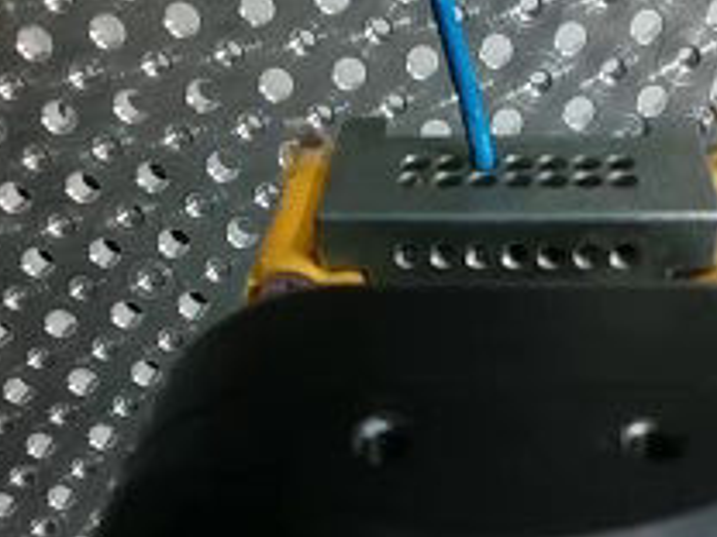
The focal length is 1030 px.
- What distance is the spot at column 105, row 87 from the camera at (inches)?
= 11.5
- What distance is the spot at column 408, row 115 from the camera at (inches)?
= 11.3
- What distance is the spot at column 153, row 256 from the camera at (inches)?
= 12.2
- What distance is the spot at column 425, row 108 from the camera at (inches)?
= 11.2
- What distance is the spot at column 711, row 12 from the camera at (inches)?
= 10.5
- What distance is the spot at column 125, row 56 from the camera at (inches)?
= 11.3
